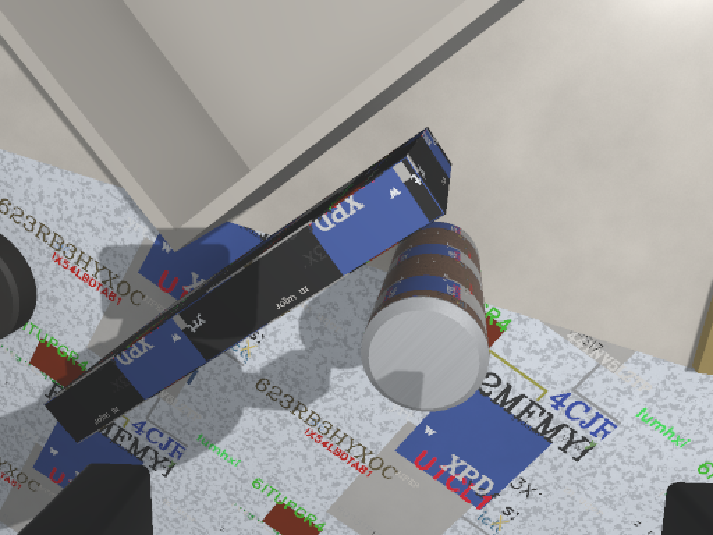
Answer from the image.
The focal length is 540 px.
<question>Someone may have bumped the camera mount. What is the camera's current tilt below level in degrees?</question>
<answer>Around 69 degrees</answer>
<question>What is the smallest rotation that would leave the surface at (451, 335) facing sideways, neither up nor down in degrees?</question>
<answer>Around 90 degrees</answer>
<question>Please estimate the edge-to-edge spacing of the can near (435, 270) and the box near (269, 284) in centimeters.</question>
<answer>Around 2.0 cm</answer>
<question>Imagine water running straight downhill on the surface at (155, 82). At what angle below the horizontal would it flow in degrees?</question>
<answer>Around 90 degrees</answer>
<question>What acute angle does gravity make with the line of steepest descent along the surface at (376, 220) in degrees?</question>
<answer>Around 90 degrees</answer>
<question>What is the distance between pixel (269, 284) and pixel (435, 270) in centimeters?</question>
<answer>Around 7.5 cm</answer>
